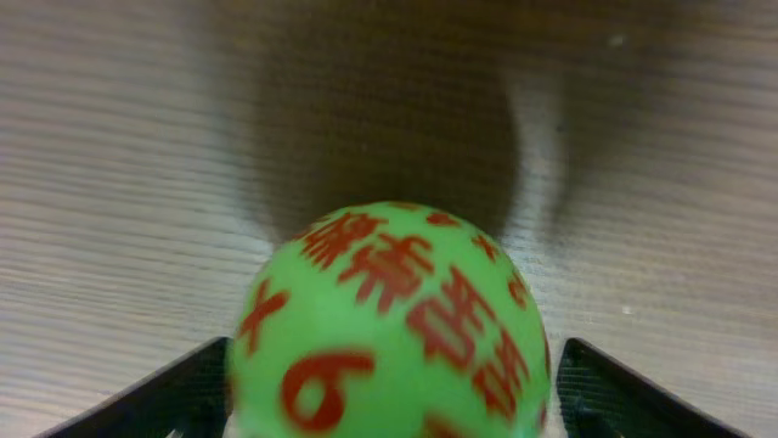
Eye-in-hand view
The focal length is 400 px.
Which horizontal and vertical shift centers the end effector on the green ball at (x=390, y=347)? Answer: 0.1 centimetres right, 3.2 centimetres up
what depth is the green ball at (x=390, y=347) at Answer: roughly 5.6 centimetres
